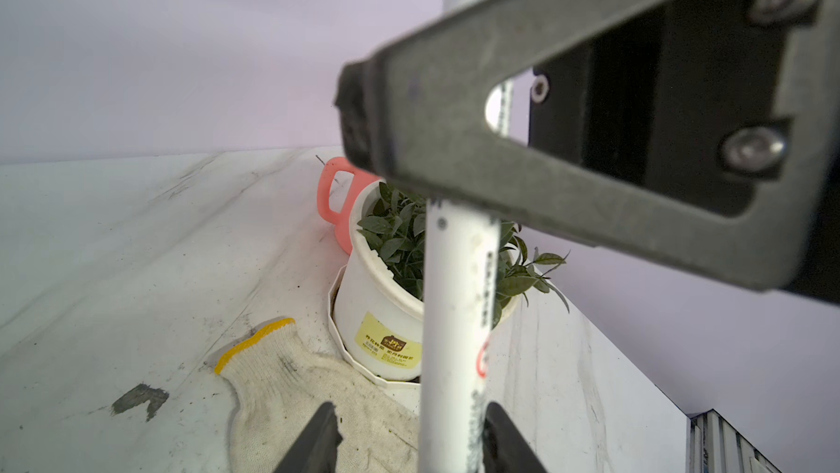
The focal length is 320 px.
With depth measured from the camera, does `depth(the potted plant seen at (x=376, y=311)) > depth(the pink watering can seen at (x=339, y=219))` hold?
=> No.
If a horizontal line swept up the image from its bottom edge, which would it touch first, the potted plant seen at (x=376, y=311) or the pink watering can seen at (x=339, y=219)?
=> The potted plant.
